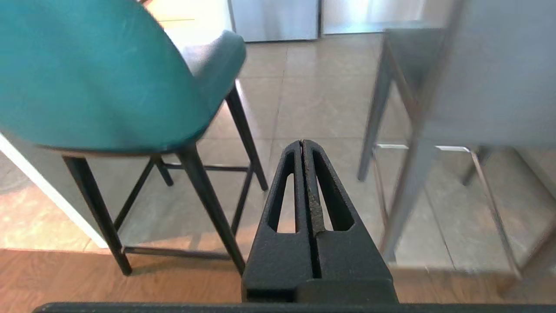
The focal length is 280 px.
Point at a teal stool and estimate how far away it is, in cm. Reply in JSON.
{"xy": [86, 74], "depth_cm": 33.8}
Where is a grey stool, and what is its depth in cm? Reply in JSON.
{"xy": [490, 74], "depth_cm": 35.8}
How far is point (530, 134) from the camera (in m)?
0.41
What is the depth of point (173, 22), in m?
2.58
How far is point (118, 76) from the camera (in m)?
0.35
